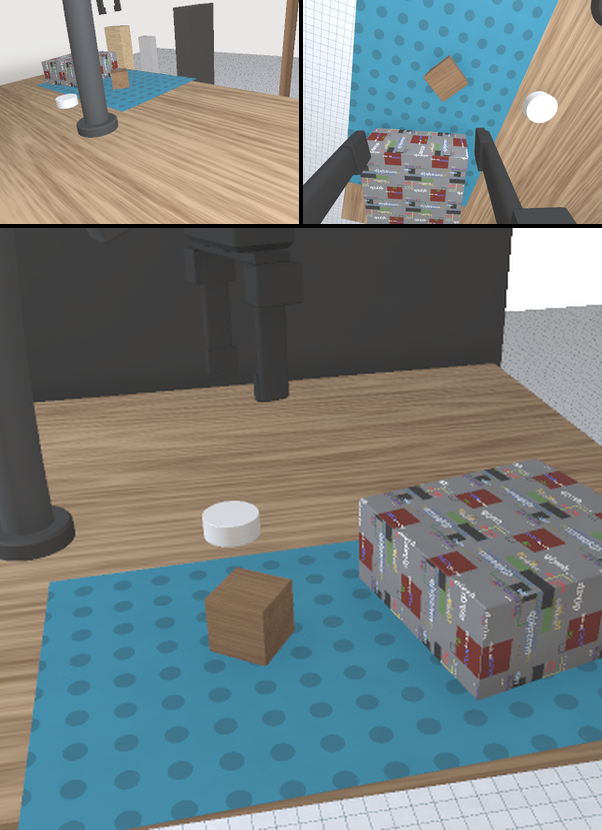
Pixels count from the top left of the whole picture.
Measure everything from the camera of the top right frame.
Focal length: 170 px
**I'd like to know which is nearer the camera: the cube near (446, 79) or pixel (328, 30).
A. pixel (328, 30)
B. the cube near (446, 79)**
B.

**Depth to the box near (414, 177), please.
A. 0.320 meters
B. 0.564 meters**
A.

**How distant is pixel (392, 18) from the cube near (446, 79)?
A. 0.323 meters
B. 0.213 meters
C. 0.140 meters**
C.

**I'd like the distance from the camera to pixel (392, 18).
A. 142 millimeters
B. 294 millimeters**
B.

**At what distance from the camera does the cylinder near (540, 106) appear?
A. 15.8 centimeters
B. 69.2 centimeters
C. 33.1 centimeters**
C.

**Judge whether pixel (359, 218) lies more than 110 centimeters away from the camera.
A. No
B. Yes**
A.

